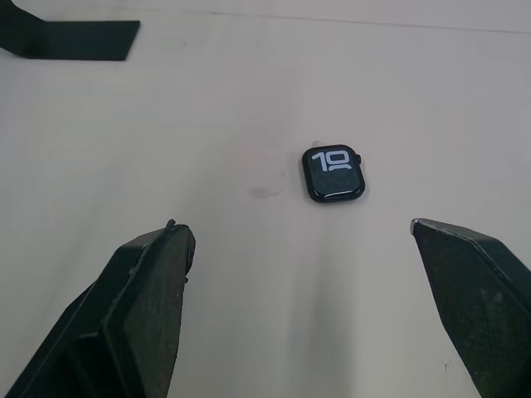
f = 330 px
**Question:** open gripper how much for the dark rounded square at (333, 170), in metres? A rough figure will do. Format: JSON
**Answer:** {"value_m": 0.03}

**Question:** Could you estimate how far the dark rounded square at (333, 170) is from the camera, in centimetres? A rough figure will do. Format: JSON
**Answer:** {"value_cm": 20}

